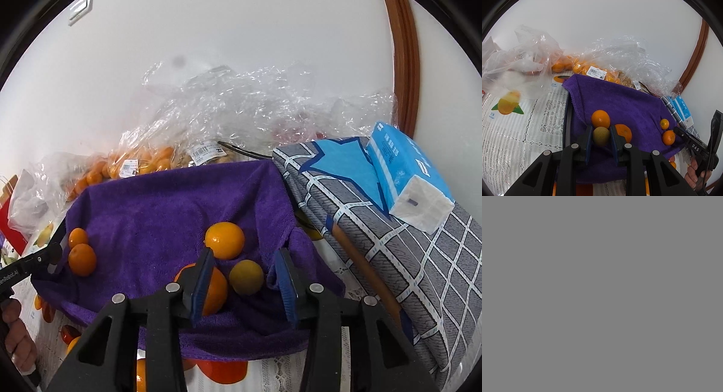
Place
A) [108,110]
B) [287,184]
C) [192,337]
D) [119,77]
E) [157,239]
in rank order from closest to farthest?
[192,337] < [157,239] < [287,184] < [119,77] < [108,110]

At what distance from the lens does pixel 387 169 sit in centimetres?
16.8

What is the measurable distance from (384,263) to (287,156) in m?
0.15

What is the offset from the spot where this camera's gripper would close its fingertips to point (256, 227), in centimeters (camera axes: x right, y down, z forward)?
(1.1, -1.5, 5.5)

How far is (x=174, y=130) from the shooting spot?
0.32 meters

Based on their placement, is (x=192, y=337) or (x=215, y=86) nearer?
(x=192, y=337)

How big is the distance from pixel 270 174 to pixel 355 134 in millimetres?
222

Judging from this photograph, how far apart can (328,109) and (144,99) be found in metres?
0.39

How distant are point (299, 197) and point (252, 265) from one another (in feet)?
0.33

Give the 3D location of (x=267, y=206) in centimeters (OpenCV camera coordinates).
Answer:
(2.3, 0.1, 18.9)

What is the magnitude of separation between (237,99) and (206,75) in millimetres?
85

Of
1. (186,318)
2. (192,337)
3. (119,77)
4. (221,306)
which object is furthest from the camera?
(119,77)

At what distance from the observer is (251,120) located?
0.31 meters

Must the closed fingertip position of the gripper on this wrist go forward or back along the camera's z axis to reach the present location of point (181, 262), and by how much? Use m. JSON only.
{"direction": "forward", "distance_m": 0.035}

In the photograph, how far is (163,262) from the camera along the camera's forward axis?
16.5 centimetres

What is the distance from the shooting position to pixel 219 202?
0.725ft

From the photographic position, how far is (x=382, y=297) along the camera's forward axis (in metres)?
0.10

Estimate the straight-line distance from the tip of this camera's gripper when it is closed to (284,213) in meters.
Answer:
0.06

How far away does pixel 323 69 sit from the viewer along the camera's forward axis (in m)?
0.29

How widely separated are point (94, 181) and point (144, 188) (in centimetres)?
20.0

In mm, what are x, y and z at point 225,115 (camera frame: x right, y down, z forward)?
(-36, -164, 308)

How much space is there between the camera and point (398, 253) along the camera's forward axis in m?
0.10

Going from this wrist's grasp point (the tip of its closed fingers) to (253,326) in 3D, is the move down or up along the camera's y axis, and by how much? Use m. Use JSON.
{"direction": "down", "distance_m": 0.050}

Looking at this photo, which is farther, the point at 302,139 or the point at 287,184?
the point at 302,139

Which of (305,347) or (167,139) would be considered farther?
(167,139)

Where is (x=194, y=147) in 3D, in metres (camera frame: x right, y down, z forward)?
(-0.082, -0.094, 0.284)

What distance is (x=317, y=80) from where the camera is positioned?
0.31 meters
